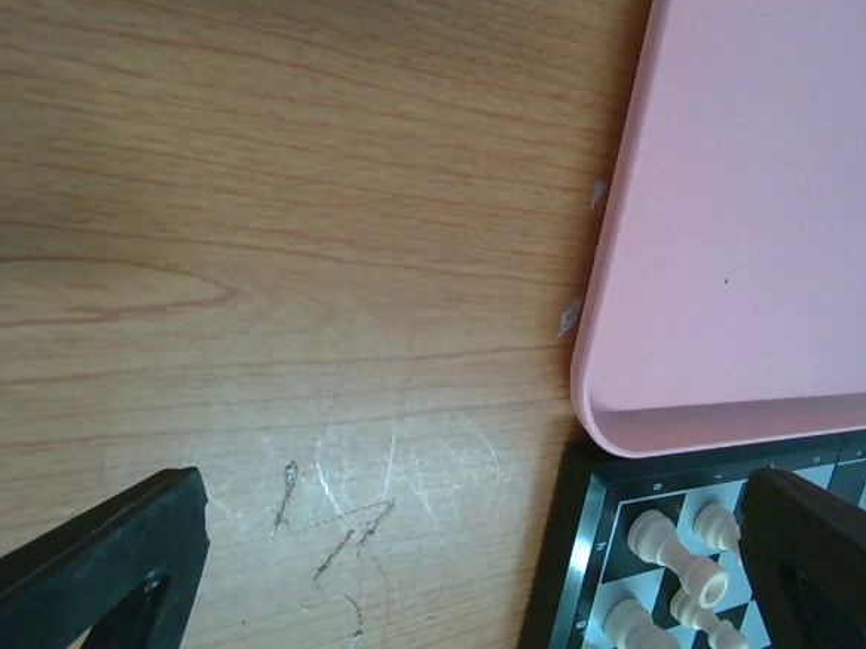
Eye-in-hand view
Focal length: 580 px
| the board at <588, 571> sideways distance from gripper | 3.9cm to the right |
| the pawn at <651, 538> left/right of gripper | Right |
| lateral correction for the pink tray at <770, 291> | 11.2cm to the right |
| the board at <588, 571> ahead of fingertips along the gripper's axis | 6.7cm |
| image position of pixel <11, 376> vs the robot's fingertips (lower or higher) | Higher |
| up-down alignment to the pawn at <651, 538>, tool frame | 8.4cm down |
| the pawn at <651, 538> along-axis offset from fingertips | 7.0cm |
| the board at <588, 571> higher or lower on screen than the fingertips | Lower |
